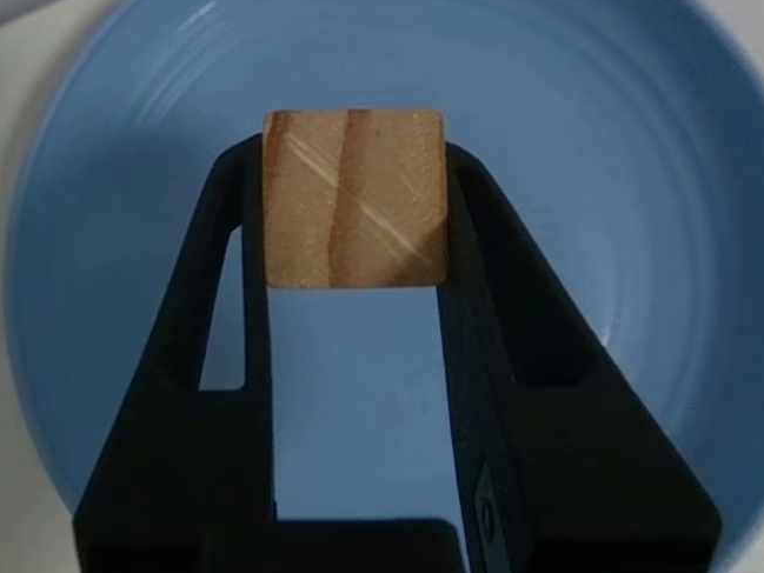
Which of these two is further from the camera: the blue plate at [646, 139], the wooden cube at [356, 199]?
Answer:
the blue plate
